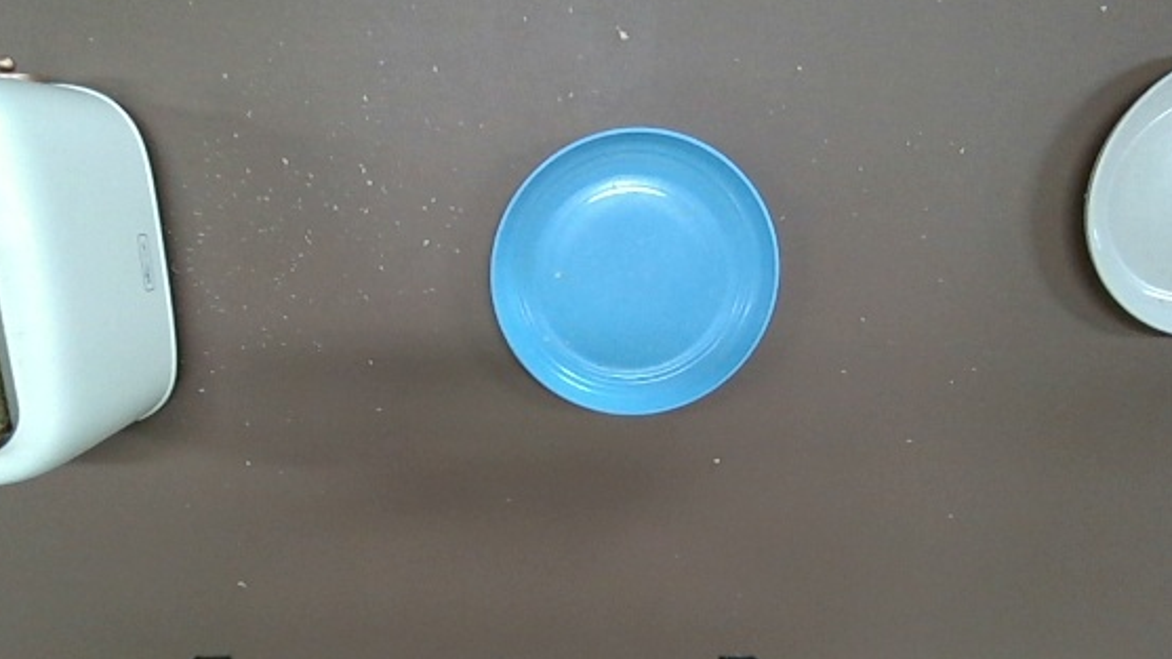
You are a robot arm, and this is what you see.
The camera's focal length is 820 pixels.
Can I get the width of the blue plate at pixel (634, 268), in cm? approx. 19.8 centimeters
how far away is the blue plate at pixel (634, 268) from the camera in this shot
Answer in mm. approx. 577 millimeters
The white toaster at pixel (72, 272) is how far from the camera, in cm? approx. 44.8 centimeters
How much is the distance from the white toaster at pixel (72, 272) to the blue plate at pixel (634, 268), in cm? approx. 35.1 centimeters
